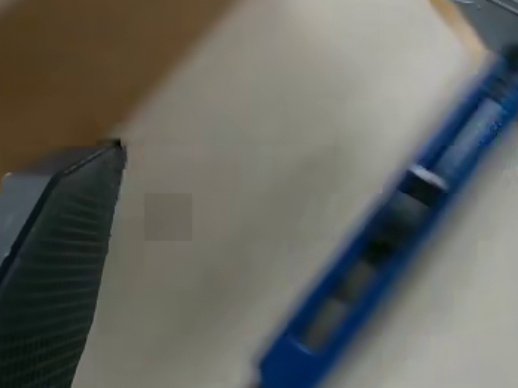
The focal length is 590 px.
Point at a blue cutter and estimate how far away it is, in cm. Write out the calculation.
Pixel: (362, 277)
Opposite edges: (345, 248), (394, 284)
Apparent size = √((394 - 345)² + (284 - 248)²) = 61 px
Physical size ≈ 1.4 cm
Depth = focal length × physical size / apparent size = 590 × 1.4 / 61 = 13.5 cm
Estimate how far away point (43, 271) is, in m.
0.067
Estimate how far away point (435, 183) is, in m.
0.153
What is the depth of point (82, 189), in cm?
8.1
